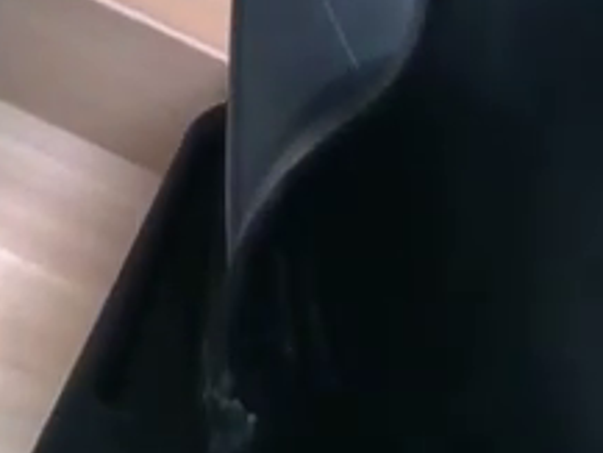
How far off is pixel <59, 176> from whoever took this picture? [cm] 82.5 centimetres
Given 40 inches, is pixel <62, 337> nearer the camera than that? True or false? true
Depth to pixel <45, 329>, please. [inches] 27.6 inches
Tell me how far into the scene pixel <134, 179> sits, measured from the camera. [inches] 34.2 inches
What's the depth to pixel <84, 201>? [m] 0.819 metres
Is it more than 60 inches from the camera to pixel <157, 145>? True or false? false
